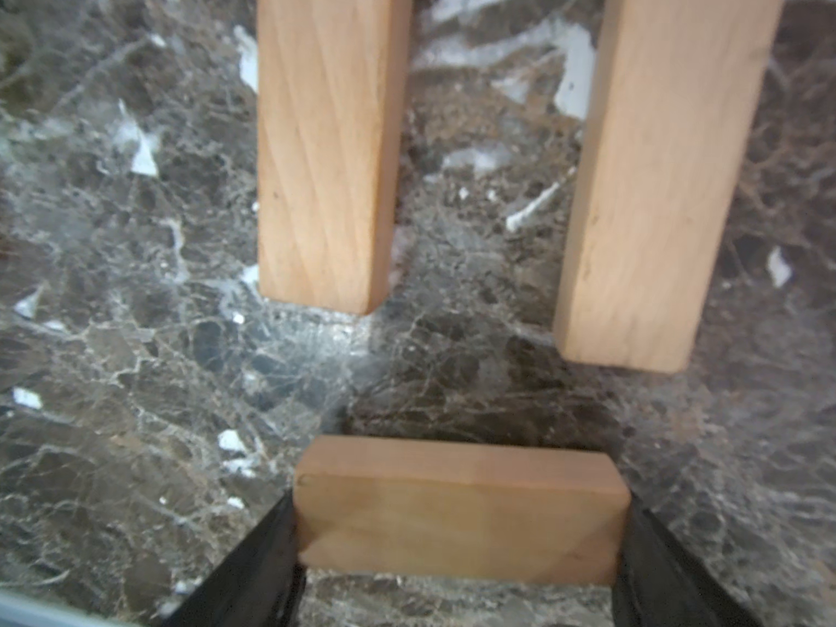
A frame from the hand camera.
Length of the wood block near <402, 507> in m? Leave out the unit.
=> 0.074
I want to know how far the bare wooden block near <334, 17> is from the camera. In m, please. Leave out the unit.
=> 0.065
